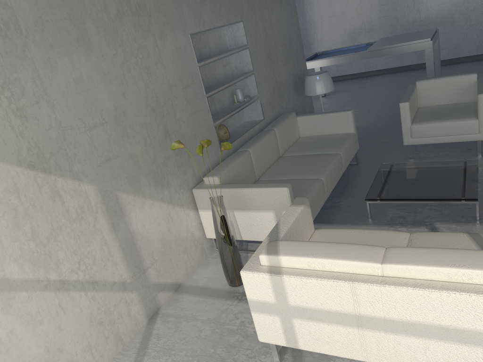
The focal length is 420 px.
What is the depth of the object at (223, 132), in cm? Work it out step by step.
Edge pixels: (221, 123), (221, 142)
Actual size ~ 17.1 cm
Apparent size = 142 - 123 = 19 px
Depth = focal length * actual size / apparent size = 420 * 17.1 / 19 = 378.0 cm
